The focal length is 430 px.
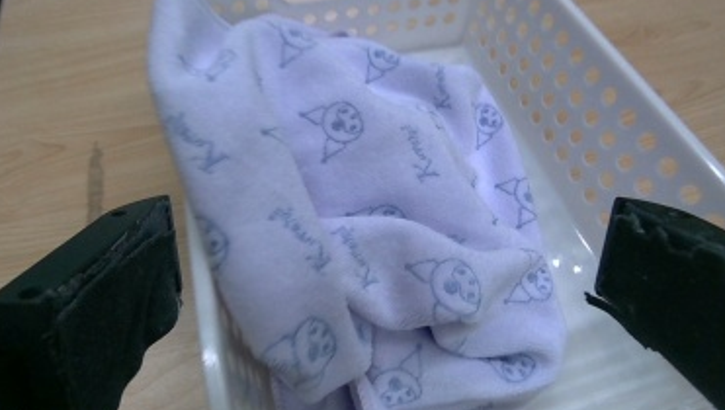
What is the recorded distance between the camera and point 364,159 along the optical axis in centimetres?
16.6

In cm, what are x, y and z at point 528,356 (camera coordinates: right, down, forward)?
(7.1, 6.5, 18.5)

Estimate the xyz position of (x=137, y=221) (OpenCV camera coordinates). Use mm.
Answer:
(-40, 3, 73)

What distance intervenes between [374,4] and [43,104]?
9.19 inches

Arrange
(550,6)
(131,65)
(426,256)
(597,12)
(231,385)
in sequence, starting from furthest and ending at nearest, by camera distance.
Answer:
(597,12) > (131,65) > (550,6) > (426,256) > (231,385)

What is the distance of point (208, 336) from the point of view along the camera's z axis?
132 mm

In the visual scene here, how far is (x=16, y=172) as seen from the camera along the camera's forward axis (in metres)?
0.246

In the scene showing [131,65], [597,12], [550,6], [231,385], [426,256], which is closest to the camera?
[231,385]

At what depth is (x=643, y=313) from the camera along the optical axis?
81 mm

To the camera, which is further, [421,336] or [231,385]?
[421,336]

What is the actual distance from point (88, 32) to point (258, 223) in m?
0.287

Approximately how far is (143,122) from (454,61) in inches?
8.86

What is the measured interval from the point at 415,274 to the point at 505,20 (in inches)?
8.02

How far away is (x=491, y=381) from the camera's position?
18.0 centimetres

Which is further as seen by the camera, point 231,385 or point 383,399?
point 383,399

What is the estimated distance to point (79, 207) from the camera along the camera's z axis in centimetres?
23.8

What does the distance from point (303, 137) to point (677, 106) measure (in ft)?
0.969

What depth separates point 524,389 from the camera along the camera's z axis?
0.599ft

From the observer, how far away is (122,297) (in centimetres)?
6.7

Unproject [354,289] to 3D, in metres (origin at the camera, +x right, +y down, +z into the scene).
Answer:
(-0.003, 0.031, 0.155)

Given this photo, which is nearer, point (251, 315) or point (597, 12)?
point (251, 315)

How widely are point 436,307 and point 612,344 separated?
0.121 metres

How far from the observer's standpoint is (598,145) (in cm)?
22.8
